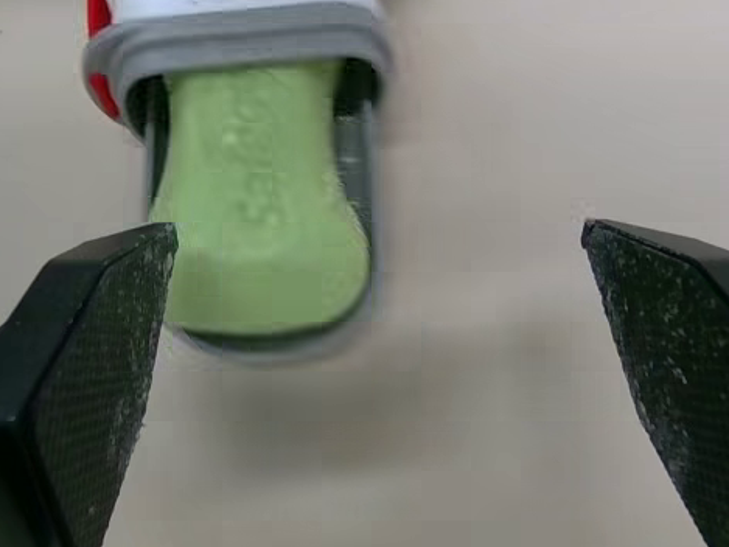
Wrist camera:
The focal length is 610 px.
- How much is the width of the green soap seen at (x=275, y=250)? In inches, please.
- about 1.5 in
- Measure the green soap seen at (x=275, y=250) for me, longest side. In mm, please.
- about 55 mm
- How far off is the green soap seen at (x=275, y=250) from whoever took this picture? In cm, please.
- about 11.6 cm
